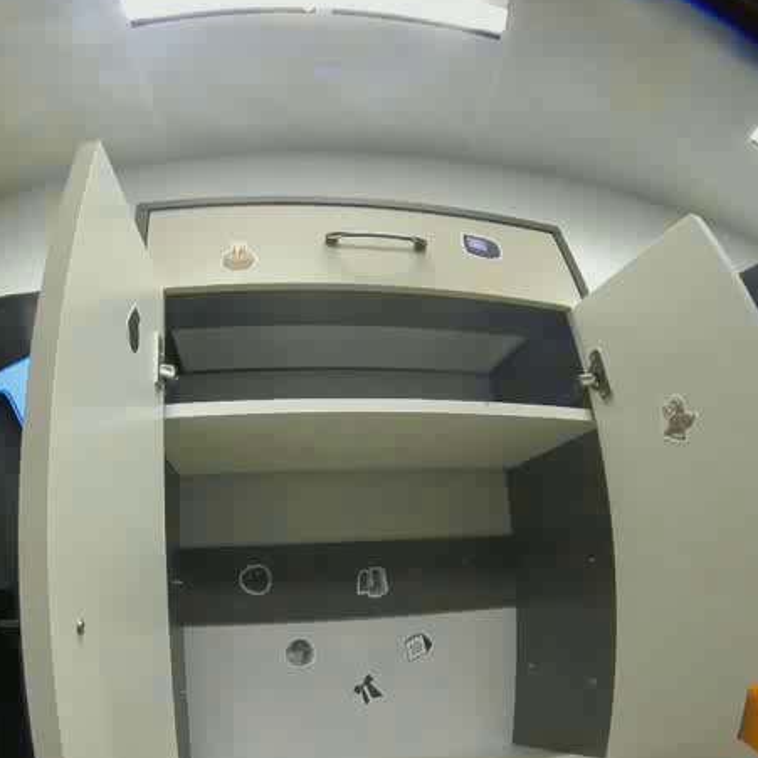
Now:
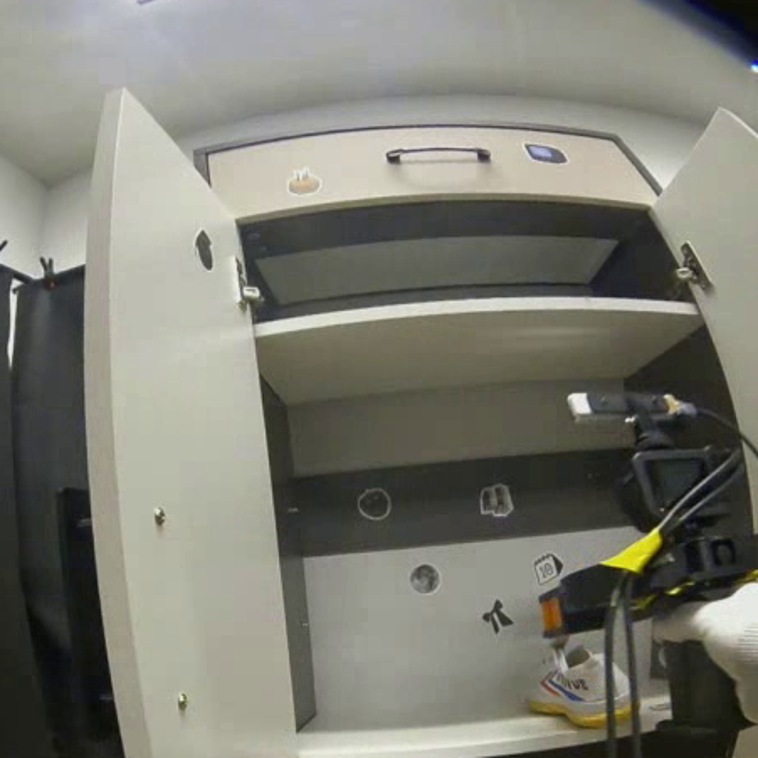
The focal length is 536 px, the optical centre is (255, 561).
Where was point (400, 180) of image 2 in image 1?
[334, 266]
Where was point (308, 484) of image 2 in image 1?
[192, 557]
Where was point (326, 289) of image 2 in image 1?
[232, 362]
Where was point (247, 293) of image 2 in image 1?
[164, 372]
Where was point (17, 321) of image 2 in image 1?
out of view
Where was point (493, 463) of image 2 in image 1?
[370, 546]
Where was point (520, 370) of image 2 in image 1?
[407, 458]
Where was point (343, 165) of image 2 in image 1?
[281, 243]
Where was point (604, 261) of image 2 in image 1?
[508, 353]
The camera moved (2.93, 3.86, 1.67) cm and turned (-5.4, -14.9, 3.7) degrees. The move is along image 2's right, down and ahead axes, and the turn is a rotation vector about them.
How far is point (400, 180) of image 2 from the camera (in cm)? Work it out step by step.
In image 1: (334, 266)
Lens distortion: too large to triangulate
Estimated depth ≈ 42.2 cm
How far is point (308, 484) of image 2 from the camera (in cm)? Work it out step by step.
In image 1: (192, 557)
Lens distortion: too large to triangulate
Estimated depth ≈ 73.1 cm
